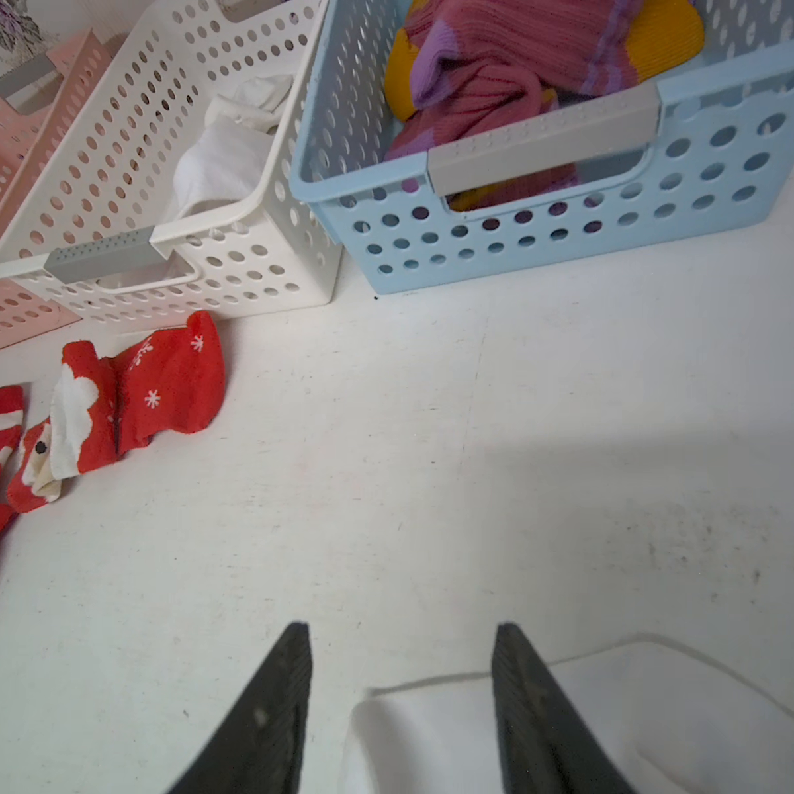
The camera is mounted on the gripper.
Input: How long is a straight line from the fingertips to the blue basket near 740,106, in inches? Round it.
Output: 8 inches
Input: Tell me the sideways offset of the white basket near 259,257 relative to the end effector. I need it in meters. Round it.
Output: left by 0.07 meters
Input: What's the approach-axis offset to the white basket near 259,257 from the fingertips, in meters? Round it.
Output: 0.18 meters
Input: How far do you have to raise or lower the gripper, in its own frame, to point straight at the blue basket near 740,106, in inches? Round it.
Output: up by 4 inches
